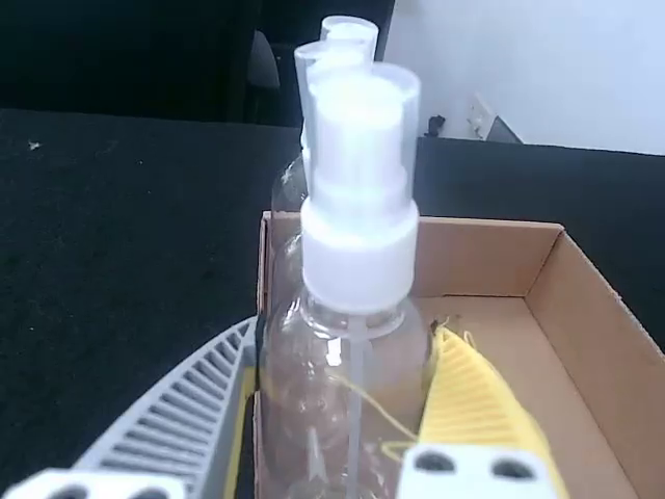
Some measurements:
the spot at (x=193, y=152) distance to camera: 37 centimeters
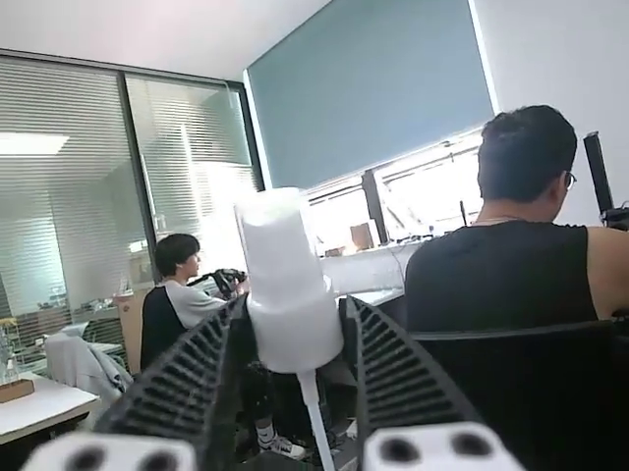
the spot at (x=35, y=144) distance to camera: 286 centimeters
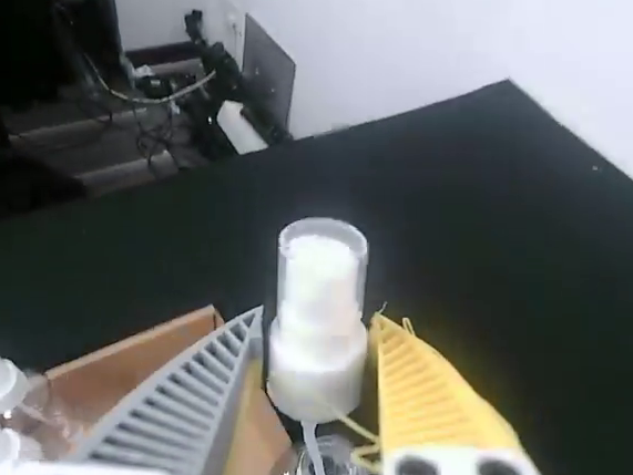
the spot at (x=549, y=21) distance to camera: 65 centimeters
